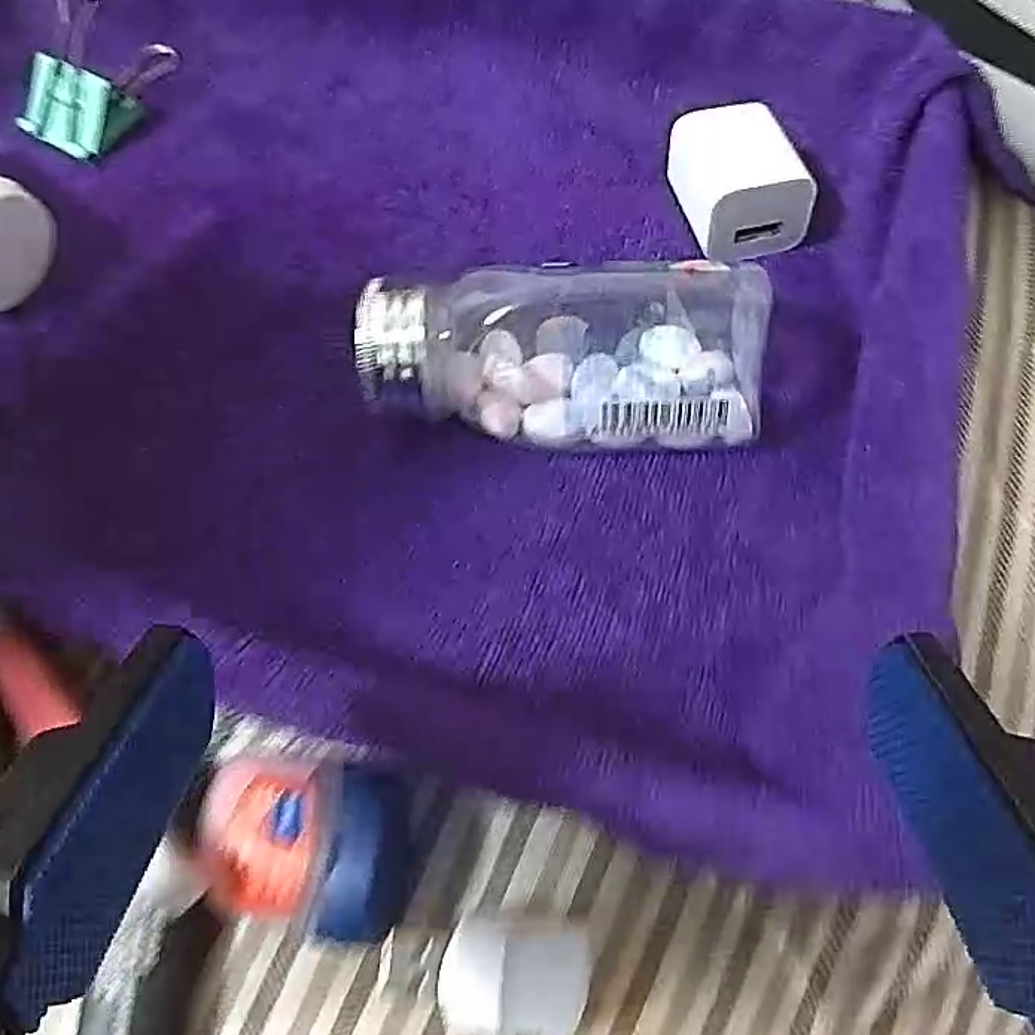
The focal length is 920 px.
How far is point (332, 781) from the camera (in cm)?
14.9
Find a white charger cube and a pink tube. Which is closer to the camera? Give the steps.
White charger cube: pixel (742, 180), depth ≈ 20.1 cm
Pink tube: pixel (34, 676), depth ≈ 16.1 cm
Comparison: 16.1 < 20.1
Closer to the camera: pink tube
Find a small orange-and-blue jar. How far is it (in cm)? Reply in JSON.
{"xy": [303, 833], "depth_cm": 14.3}
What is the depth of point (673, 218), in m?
0.229
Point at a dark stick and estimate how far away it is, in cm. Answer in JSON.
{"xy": [131, 1011], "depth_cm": 13.0}
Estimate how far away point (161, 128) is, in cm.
25.8
